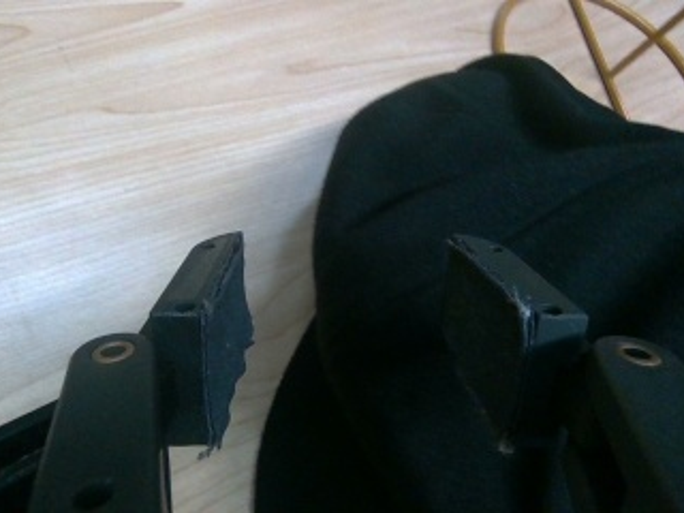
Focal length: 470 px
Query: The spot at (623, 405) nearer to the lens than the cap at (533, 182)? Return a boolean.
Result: true
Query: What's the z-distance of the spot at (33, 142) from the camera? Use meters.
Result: 0.180 meters
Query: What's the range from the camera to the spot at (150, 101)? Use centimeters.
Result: 20.3 centimeters
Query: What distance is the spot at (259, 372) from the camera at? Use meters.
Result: 0.177 meters
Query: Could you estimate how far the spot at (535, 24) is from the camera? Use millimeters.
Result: 310 millimeters
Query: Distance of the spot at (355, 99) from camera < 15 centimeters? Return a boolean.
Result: false
